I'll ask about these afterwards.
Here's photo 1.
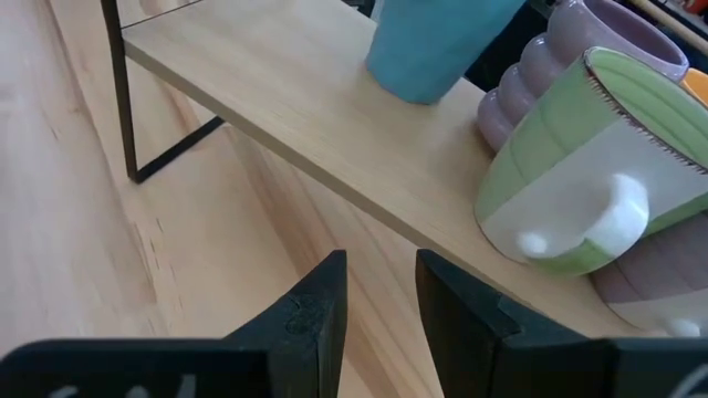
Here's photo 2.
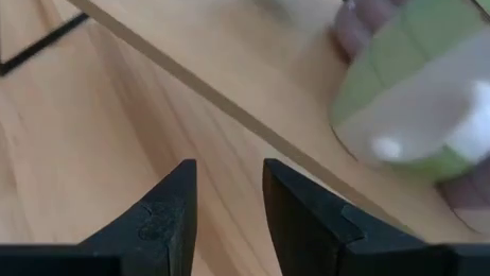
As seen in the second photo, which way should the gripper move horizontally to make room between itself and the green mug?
left

